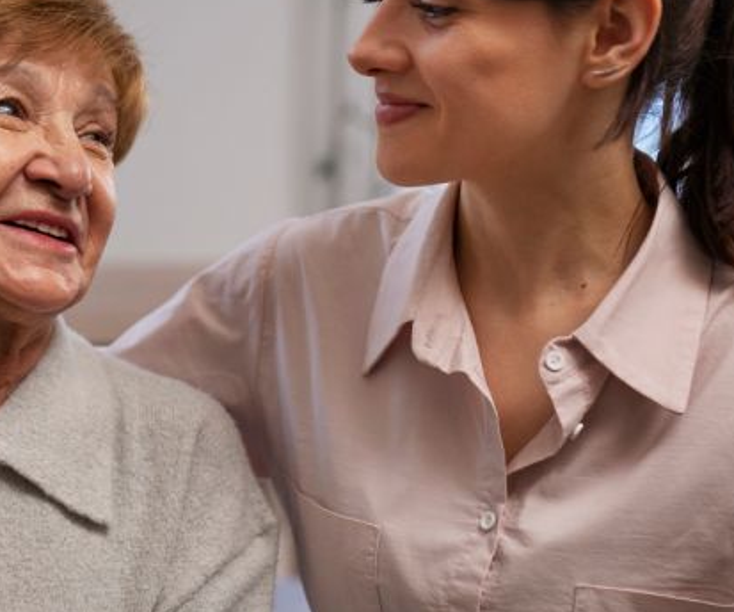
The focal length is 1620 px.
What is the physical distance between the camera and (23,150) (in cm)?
134

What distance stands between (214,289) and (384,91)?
0.32 metres

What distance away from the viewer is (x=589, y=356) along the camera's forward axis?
142cm

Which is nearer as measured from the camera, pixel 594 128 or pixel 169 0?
pixel 594 128

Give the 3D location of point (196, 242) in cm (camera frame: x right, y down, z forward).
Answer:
(-43, -16, 408)

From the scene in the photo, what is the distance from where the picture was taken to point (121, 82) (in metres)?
1.44

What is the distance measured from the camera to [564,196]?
4.78ft

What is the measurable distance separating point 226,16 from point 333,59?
283 millimetres

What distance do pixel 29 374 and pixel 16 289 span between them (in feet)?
0.42

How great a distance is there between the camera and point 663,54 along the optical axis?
1432 mm

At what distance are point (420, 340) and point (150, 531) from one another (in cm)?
30

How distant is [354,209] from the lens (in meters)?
1.63

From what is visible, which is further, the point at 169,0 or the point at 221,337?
the point at 169,0

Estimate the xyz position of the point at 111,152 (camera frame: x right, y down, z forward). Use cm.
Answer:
(-23, -14, 146)

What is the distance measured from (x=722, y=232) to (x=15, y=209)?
0.62 meters

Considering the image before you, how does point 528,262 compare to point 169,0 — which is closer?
point 528,262

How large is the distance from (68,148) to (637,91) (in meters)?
0.50

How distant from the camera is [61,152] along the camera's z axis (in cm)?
135

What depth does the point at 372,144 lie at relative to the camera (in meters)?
4.07

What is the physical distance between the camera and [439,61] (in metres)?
1.36

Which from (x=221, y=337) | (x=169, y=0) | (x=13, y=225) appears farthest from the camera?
(x=169, y=0)

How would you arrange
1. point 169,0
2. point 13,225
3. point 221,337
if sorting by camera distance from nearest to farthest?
1. point 13,225
2. point 221,337
3. point 169,0

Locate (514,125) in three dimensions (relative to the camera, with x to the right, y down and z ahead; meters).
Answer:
(0.12, -0.15, 1.38)
